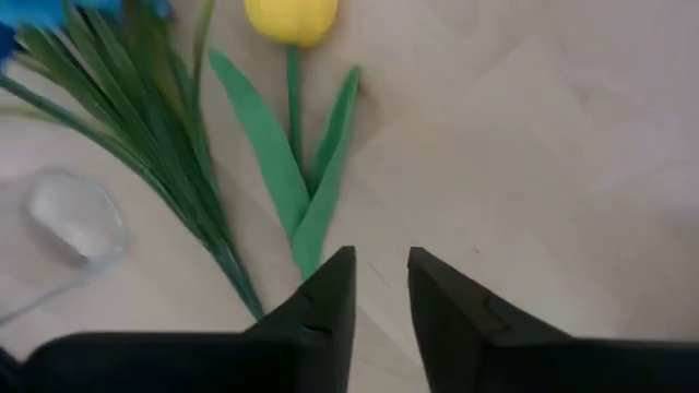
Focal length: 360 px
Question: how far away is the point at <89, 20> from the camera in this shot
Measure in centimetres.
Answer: 12.4 centimeters

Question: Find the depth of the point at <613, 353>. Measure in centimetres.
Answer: 3.5 centimeters

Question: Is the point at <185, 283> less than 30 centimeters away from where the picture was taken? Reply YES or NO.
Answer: YES

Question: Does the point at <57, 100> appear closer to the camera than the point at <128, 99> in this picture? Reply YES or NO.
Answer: NO

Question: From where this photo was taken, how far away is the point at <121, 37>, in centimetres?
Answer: 13.5 centimeters

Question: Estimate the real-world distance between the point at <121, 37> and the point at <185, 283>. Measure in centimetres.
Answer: 12.1 centimeters

